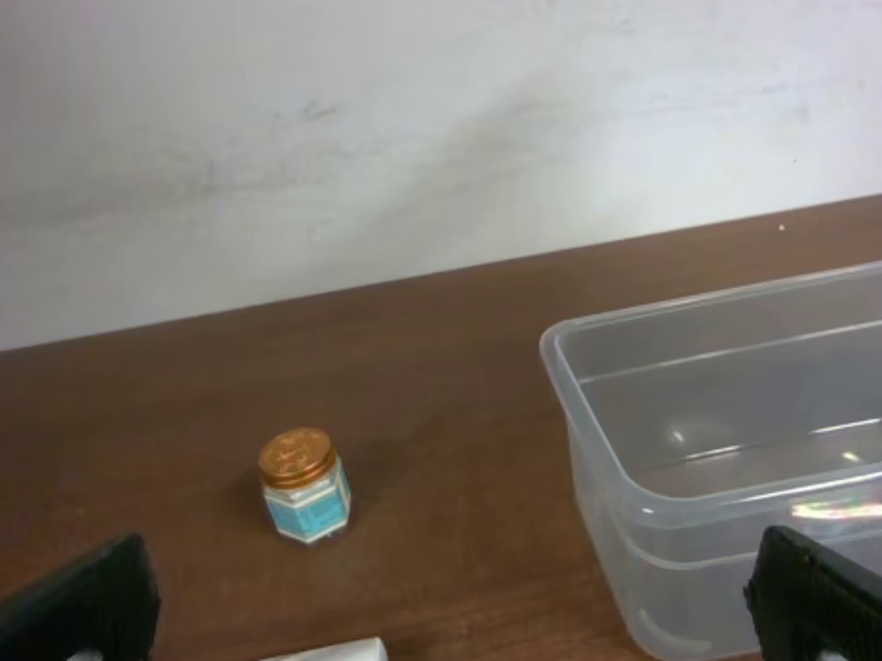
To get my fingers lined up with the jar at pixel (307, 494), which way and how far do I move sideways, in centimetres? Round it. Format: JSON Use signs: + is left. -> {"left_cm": 8}
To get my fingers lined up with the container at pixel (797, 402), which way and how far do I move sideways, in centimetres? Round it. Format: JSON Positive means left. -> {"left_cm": -19}
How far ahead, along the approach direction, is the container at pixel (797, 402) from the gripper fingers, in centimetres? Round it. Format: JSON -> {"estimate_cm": 22}
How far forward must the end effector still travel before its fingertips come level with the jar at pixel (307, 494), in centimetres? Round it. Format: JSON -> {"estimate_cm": 18}
